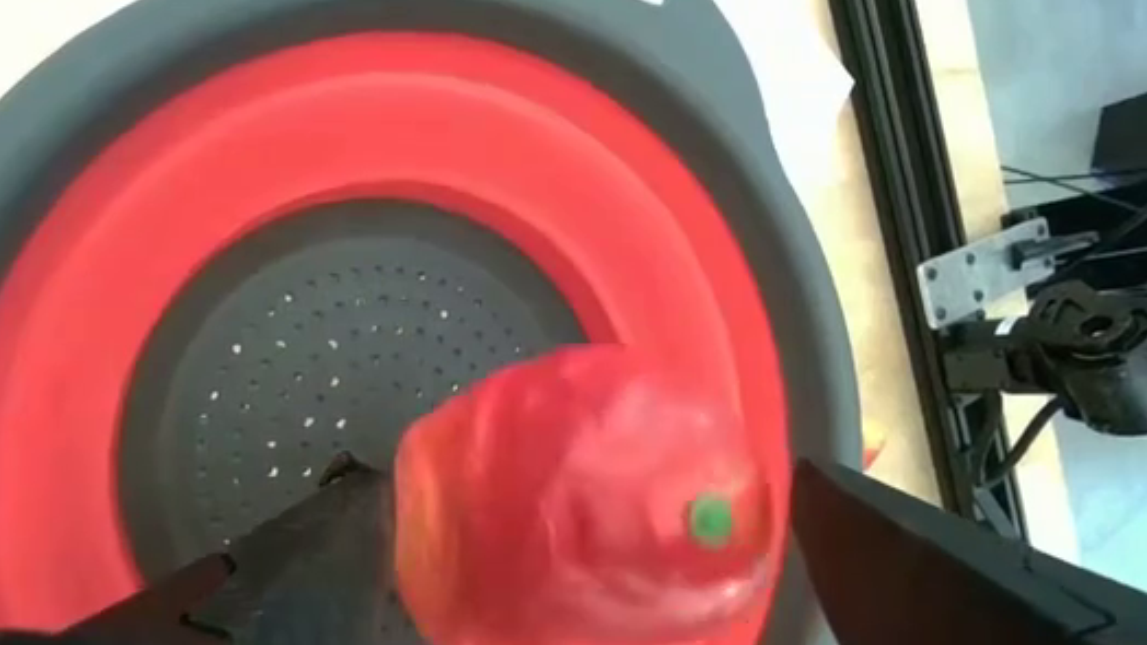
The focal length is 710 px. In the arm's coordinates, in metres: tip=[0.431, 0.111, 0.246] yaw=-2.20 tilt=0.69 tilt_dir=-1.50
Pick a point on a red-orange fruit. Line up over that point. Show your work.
Red-orange fruit: pixel (576, 506)
Spot straight below the gripper: (591, 482)
Offset right in the picture ≈ -0.003 m
Offset up in the picture ≈ -0.004 m
Picture right, in the arm's axes = (cos(yaw), sin(yaw)) = (cos(-2.20), sin(-2.20)) = (-0.589, -0.808)
Picture up, in the arm's axes = (-sin(yaw), cos(yaw)) = (0.808, -0.589)
Move = offset right × picture right + offset up × picture up = -0.003 × (-0.589, -0.808) + (-0.004) × (0.808, -0.589) = (-0.001, 0.005) m
New position = tip + move = (0.431, 0.111) + (-0.001, 0.005) = (0.430, 0.116) m
Distance to move = √((-0.001)² + 0.005²) = 0.005 m
Already lined up (within 0.02 m)? 0.005 < 0.02, so yes
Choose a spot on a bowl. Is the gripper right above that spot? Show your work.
Bowl: pixel (84, 309)
Spot straight below the gripper: (591, 482)
Offset right in the picture ≈ -0.068 m
Offset up in the picture ≈ 0.029 m
Picture right, in the arm's axes = (cos(yaw), sin(yaw)) = (cos(-2.20), sin(-2.20)) = (-0.589, -0.808)
Picture up, in the arm's axes = (-sin(yaw), cos(yaw)) = (0.808, -0.589)
Move = offset right × picture right + offset up × picture up = -0.068 × (-0.589, -0.808) + 0.029 × (0.808, -0.589) = (0.063, 0.038) m
New position = tip + move = (0.431, 0.111) + (0.063, 0.038) = (0.494, 0.149) m
Distance to move = √(0.063² + 0.038²) = 0.074 m
Lined up (within 0.02 m)? 0.074 ≥ 0.02, so no
